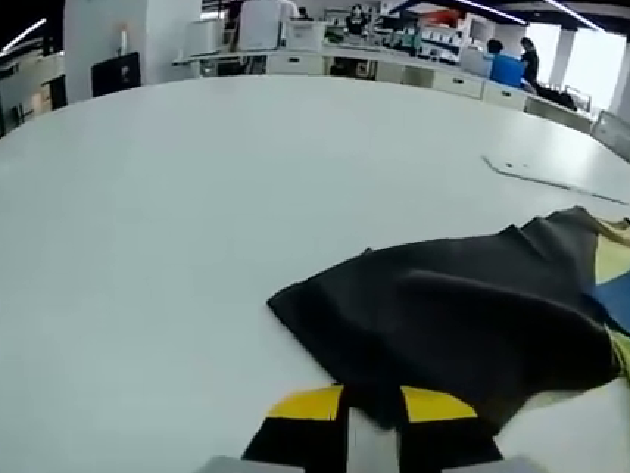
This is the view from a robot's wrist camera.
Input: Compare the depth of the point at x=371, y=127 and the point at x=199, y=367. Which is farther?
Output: the point at x=371, y=127
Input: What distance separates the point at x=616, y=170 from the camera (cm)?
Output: 47.7 cm
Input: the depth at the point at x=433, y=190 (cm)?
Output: 27.0 cm
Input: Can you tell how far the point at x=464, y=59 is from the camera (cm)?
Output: 231.1 cm
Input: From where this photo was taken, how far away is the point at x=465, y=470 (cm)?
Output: 5.1 cm
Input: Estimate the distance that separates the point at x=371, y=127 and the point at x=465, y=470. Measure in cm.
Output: 42.3 cm
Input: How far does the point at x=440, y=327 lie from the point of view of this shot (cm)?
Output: 13.2 cm
